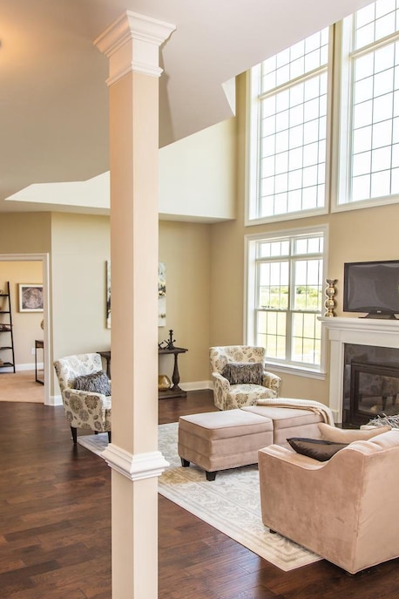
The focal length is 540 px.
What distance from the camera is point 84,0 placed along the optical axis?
206 cm

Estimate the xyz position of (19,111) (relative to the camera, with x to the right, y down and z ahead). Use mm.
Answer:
(-1098, -1143, 3315)

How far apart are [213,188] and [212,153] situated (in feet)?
1.85

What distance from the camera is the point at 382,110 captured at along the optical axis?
6.57 meters

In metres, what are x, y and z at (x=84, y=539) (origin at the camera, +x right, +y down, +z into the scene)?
(-0.76, 1.59, 3.45)

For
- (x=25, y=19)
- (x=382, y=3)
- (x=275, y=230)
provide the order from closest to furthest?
1. (x=25, y=19)
2. (x=382, y=3)
3. (x=275, y=230)

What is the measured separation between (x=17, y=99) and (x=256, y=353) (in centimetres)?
505

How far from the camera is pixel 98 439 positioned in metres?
5.84

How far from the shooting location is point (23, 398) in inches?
320

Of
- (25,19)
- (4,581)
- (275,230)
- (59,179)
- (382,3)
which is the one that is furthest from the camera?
(275,230)

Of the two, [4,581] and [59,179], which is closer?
[4,581]

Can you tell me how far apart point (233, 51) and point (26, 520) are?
129 inches

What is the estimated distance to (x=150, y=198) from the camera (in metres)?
2.26

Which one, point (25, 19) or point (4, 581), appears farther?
point (4, 581)

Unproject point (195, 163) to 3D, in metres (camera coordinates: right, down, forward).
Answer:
(-0.06, -2.04, 8.30)

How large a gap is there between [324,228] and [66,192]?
339cm

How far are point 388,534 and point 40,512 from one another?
2.42 m

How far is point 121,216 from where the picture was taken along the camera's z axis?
2290mm

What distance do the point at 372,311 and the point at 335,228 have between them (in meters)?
1.25

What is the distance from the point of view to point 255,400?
6570 mm

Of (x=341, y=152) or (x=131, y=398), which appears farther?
(x=341, y=152)

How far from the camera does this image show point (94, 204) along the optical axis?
7338 millimetres

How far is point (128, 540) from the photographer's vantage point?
2.28 meters
